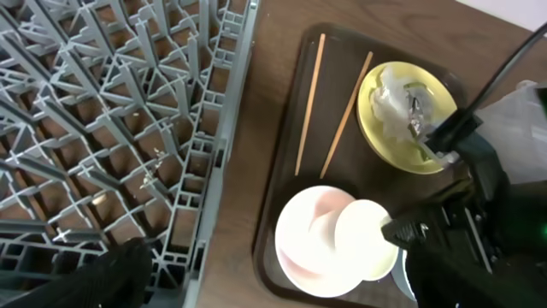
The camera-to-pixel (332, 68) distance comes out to 17 inches.
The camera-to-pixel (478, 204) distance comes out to 9 inches.
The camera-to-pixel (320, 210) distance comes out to 14 inches.
